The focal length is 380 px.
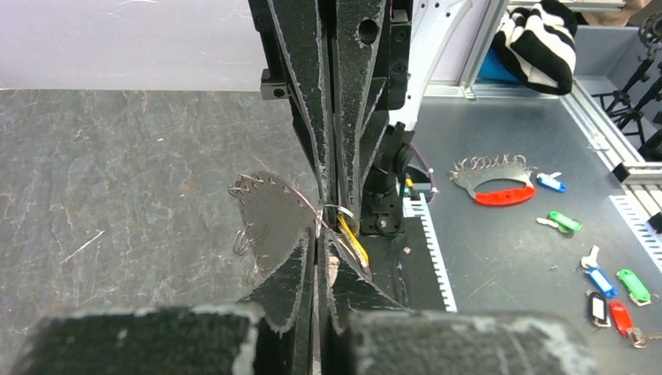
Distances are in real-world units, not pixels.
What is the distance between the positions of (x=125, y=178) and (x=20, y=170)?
0.172 m

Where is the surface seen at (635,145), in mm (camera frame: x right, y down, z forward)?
(788, -109, 998)

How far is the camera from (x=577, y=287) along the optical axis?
1.827 ft

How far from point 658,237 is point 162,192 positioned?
0.808 meters

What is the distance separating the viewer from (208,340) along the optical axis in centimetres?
3.1

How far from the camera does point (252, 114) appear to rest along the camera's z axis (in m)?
0.750

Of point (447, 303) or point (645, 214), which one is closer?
point (447, 303)

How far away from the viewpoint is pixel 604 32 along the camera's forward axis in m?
1.154

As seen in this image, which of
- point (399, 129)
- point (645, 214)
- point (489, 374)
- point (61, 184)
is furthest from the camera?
point (645, 214)

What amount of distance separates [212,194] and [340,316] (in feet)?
1.898

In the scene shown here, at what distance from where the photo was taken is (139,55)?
75.7 centimetres

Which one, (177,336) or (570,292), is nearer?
(177,336)

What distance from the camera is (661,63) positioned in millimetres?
1010

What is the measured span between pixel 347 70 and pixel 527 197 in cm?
60.8

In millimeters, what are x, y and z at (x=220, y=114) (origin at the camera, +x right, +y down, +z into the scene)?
(-217, -143, 743)

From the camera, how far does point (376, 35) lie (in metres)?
0.146

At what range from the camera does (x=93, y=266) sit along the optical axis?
517 mm

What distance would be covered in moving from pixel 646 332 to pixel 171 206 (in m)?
0.700

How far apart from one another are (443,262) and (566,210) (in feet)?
0.844

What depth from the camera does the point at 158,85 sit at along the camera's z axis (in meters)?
0.810

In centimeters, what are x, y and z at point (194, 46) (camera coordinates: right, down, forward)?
(-27.2, -28.2, 75.4)

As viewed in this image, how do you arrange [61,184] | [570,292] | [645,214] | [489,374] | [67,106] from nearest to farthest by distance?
1. [489,374]
2. [570,292]
3. [61,184]
4. [645,214]
5. [67,106]

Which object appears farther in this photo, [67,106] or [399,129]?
[67,106]
